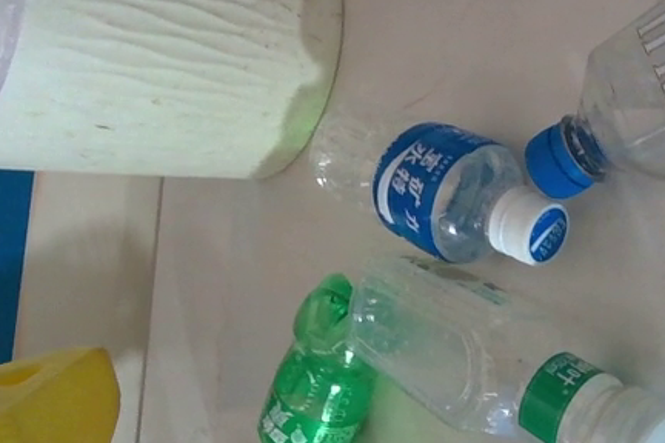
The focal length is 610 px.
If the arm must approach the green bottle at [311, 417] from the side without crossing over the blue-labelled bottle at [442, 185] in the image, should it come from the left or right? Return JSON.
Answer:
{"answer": "left"}
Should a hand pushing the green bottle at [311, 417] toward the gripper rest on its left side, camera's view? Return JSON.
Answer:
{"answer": "yes"}
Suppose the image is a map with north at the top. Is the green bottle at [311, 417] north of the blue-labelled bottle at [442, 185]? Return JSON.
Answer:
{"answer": "no"}
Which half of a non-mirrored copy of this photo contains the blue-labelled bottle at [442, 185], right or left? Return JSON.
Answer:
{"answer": "right"}
